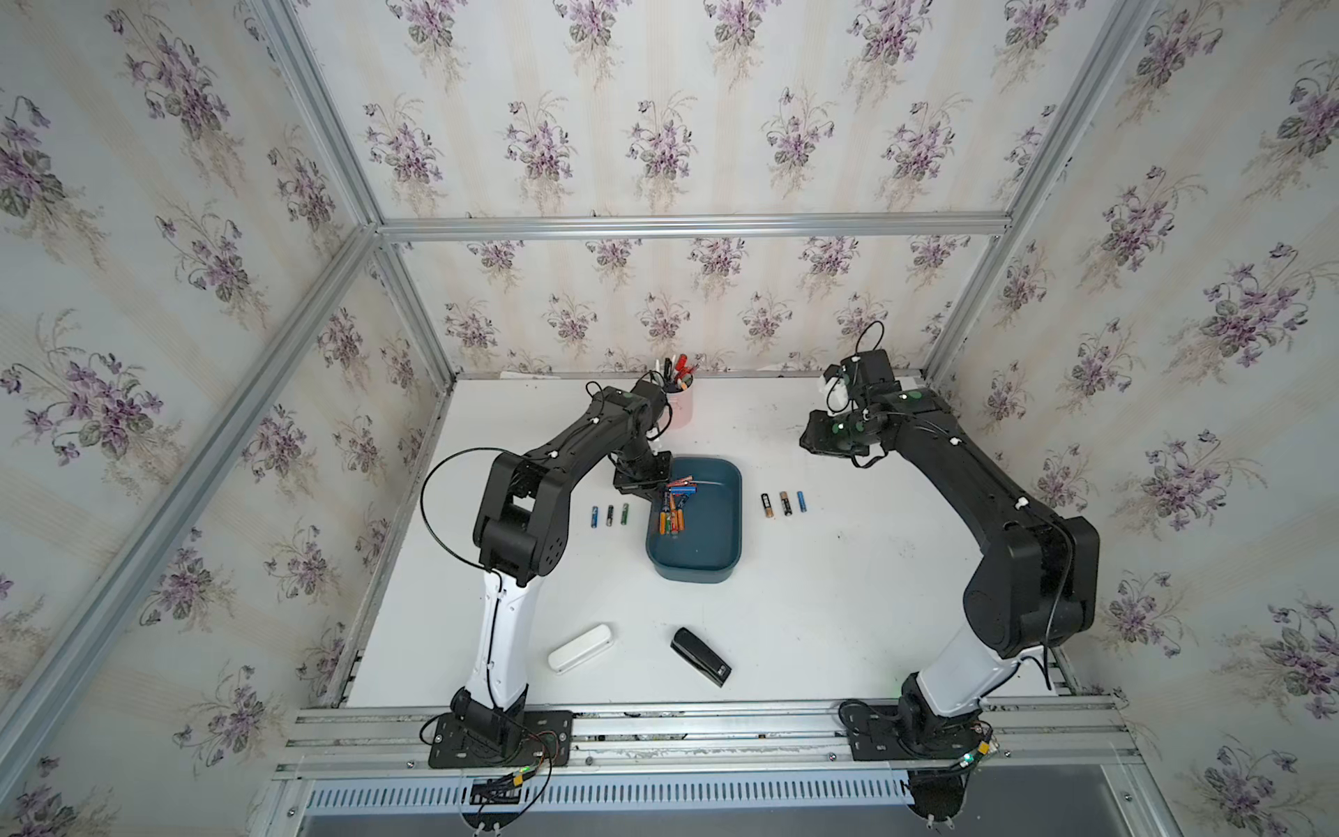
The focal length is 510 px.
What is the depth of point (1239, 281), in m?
0.635
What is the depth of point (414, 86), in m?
0.794
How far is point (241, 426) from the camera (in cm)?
63.4
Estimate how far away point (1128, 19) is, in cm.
72.4
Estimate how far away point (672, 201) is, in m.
0.961
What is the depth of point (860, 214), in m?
0.982
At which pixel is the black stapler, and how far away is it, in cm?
(707, 665), 78.6 cm
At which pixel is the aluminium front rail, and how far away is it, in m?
(1083, 736), 0.755 m
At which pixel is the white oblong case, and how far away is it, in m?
(564, 656), 0.793 m
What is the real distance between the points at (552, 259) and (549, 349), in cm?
23.7
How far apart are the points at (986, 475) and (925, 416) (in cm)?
10.3
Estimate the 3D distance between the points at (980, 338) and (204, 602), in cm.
139.1
